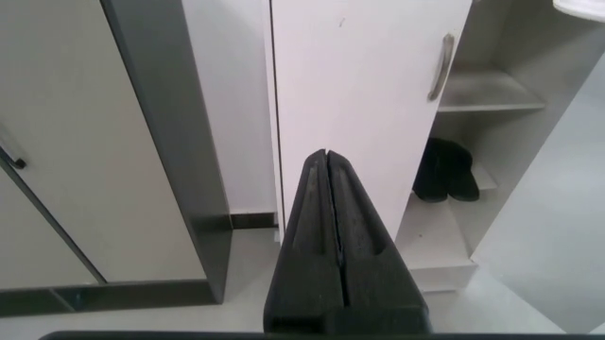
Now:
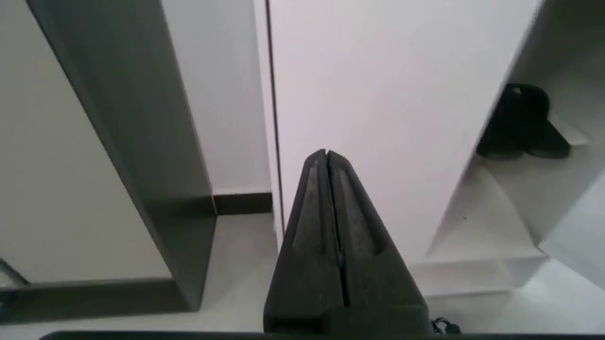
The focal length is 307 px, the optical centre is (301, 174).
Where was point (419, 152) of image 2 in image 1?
[374, 199]
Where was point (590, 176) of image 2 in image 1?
[497, 210]
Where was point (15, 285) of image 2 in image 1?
[98, 283]
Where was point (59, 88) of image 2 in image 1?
[153, 167]
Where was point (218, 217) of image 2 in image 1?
[234, 231]
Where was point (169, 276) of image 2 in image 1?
[204, 277]
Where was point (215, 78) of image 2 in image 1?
[235, 133]
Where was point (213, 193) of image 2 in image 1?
[230, 212]
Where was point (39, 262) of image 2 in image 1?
[116, 267]
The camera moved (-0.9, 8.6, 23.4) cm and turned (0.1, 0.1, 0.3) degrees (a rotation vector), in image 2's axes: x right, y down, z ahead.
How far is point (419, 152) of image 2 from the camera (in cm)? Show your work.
Same point in image 1: (374, 199)
Lens distortion: small
With the camera's turn undone = (374, 199) rotated by (-0.1, -0.1, -0.3) degrees = (374, 199)
Disparity in y = 199 - 152 = 47 px
Pixels from centre = 199 - 174 = 25 px
Depth = (focal length * move down - pixels from centre * move ahead) / disparity = (307 * 8.6 - 25 * 23.4) / 47 = (2640.2 - 585) / 47 = 2055.2 / 47 = 43.7 cm
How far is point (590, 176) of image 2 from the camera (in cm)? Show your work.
Same point in image 1: (497, 210)
Lens distortion: small
With the camera's turn undone = (497, 210) rotated by (-0.1, -0.1, -0.3) degrees = (496, 209)
Disparity in x = 496 - 590 = -94 px
Pixels from centre = 496 - 301 = 195 px
Depth = (focal length * move right - pixels from centre * move ahead) / disparity = (307 * (-0.9) - 195 * 23.4) / (-94) = (-276.3 - 4563) / (-94) = -4839.3 / (-94) = 51.5 cm
